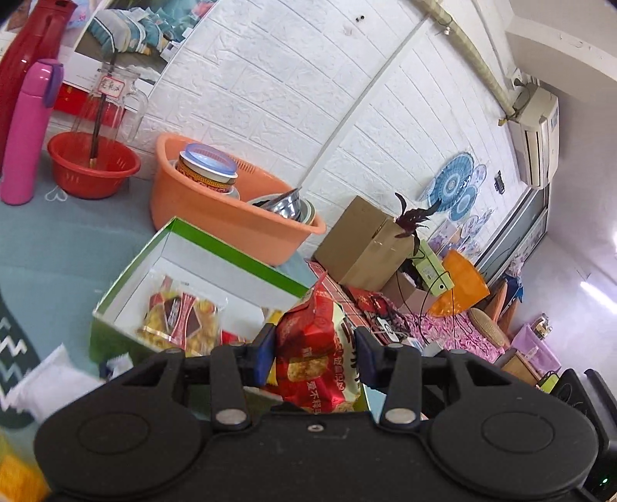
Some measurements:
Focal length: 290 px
From the lens, the point at (398,407) is about 0.063 metres away.
From the lens, the point at (298,122) is about 0.605 metres away.
From the lens, the point at (303,205) is about 0.539 metres away.
From the lens, the point at (164,55) is about 0.342 metres away.
From the lens, the point at (502,224) is about 1.766 metres away.
From the lens, the point at (320,461) is about 0.047 metres away.
